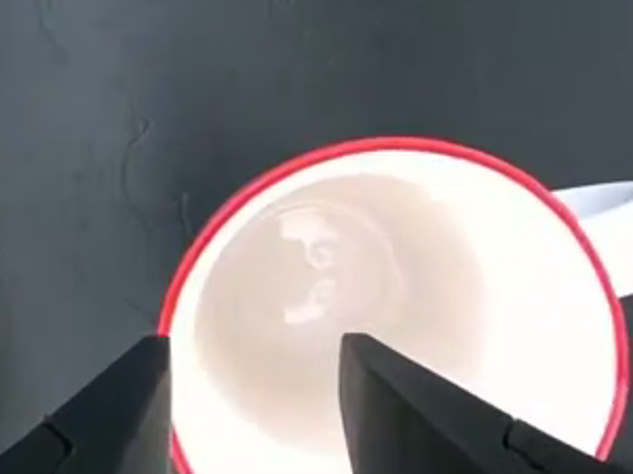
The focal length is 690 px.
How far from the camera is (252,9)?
22.0cm

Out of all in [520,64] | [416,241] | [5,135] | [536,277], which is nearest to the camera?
[536,277]

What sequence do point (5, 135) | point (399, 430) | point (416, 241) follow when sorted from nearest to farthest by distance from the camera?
point (399, 430), point (416, 241), point (5, 135)

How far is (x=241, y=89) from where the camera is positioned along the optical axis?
221mm

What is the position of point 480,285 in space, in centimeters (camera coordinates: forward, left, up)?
(15.1, -3.3, -1.0)

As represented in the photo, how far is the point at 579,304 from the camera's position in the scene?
13.5 cm

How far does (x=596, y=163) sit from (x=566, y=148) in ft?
0.035

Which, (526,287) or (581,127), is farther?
(581,127)

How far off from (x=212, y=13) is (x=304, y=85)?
38 mm

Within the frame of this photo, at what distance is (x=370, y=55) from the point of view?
226 millimetres

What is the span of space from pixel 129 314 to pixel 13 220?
0.050 metres

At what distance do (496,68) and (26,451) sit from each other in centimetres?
20.3

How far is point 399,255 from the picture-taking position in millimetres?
168

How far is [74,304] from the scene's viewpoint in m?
0.217

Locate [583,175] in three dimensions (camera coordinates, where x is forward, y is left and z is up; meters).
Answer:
(0.238, -0.084, 0.020)

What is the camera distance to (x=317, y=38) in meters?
0.223

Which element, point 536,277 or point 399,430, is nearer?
point 399,430

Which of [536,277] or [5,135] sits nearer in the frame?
[536,277]

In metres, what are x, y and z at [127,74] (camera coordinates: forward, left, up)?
(0.215, 0.061, 0.053)

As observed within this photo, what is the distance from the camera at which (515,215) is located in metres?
0.137

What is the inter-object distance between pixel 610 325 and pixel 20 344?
0.568 ft

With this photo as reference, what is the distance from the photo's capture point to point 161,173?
0.717 feet

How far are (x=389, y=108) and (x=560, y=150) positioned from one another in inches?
2.23
